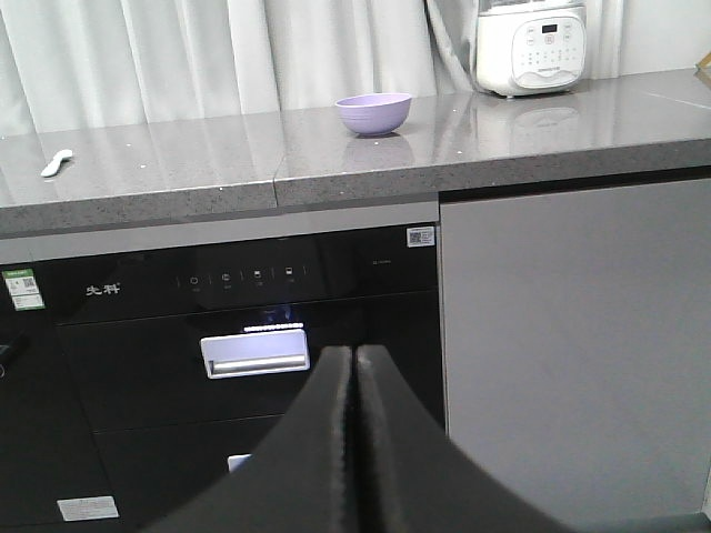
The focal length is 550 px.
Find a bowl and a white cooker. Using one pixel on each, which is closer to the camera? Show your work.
Bowl: at (374, 111), depth ≈ 90.3 cm
White cooker: at (530, 47), depth ≈ 109.3 cm
Comparison: 90.3 < 109.3
Answer: bowl
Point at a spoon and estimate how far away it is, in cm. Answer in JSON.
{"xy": [56, 163], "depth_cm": 94.9}
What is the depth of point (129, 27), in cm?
125.8
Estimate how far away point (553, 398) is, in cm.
91.8
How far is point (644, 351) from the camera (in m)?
0.880
